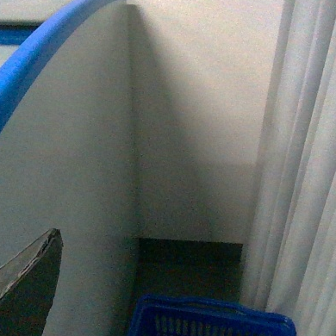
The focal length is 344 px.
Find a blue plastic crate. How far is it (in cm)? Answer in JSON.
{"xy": [205, 333], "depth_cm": 69.0}
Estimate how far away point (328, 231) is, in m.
0.486
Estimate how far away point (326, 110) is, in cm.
46.7
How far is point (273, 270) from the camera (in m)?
0.696
